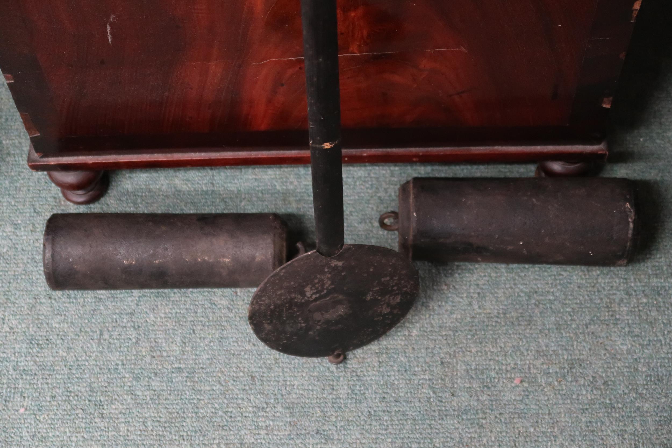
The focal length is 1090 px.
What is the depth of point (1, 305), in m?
0.942
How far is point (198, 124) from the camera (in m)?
0.903
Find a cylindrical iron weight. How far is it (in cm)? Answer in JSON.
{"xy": [518, 219], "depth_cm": 88.4}
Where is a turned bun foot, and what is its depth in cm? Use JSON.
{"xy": [564, 169], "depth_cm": 94.0}
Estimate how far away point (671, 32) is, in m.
1.020
